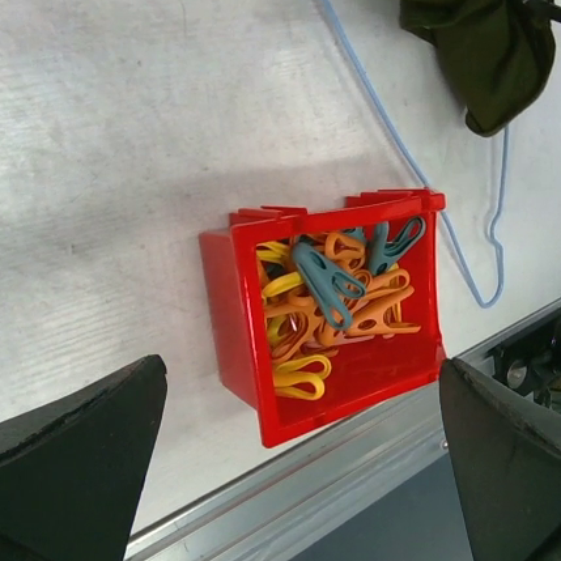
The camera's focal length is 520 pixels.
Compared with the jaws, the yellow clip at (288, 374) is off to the left.
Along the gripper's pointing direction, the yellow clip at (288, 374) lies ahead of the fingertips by 79 mm.
